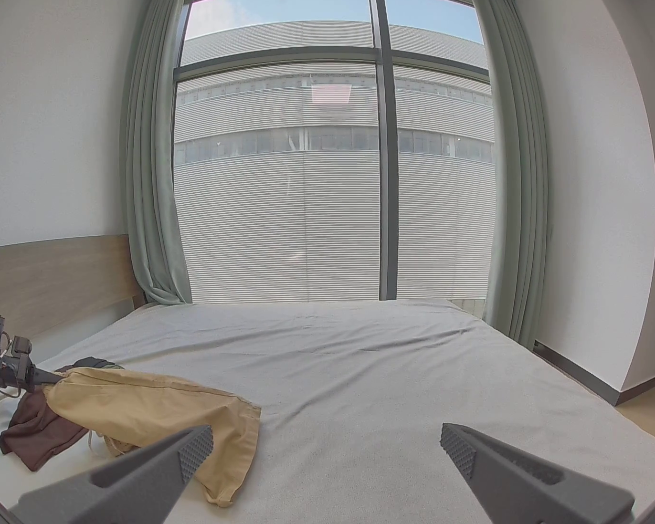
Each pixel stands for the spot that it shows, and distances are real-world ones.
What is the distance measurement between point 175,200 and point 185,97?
2.505ft

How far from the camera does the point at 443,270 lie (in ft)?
4.951

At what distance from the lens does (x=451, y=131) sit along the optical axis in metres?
1.459

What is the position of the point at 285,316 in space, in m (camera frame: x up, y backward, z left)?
(-0.266, -1.200, 0.212)

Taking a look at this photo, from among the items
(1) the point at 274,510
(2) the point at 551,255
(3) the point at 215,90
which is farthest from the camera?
(3) the point at 215,90

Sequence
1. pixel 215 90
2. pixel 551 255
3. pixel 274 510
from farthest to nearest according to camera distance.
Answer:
1. pixel 215 90
2. pixel 551 255
3. pixel 274 510

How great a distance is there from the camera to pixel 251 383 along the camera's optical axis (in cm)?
60.2

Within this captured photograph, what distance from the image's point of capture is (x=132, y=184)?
4.187 ft

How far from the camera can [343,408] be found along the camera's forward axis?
1.629ft

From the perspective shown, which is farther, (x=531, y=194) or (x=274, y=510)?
(x=531, y=194)

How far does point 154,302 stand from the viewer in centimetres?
137.2

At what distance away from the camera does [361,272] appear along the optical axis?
5.274 feet

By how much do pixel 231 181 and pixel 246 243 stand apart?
413 millimetres

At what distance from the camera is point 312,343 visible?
858mm

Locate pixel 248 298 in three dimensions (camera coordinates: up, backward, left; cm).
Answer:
(-23.0, -158.2, 52.9)

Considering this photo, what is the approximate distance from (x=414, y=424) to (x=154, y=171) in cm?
176.5

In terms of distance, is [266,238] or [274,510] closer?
[274,510]

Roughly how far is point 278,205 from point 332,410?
130.7 centimetres

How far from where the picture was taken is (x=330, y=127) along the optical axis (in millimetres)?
1537

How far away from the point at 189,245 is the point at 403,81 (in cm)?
178.2

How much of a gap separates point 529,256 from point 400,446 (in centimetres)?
157.9

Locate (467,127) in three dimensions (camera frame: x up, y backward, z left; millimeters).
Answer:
(932, -1457, -928)
